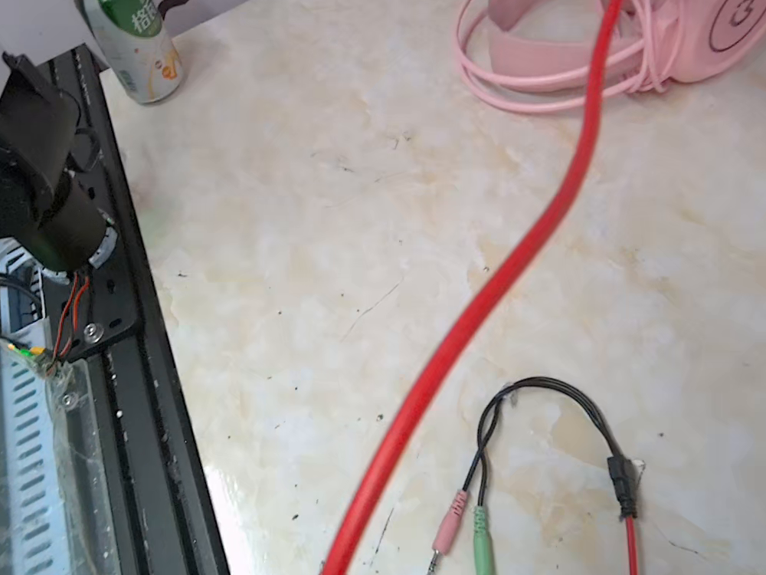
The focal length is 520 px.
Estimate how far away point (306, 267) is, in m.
0.40
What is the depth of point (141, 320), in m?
0.40
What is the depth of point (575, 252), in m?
0.35
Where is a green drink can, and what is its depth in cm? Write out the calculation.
Location: (116, 3)
Endpoints: (95, 42), (157, 12)
Size in the image = sqrt((157 - 95)^2 + (42 - 12)^2) = 69 px
True size ≈ 6.3 cm
Depth = focal length * true size / size in the image = 520 * 6.3 / 69 = 47.5 cm
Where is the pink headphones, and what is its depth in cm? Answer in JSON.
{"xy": [692, 22], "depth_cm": 34.6}
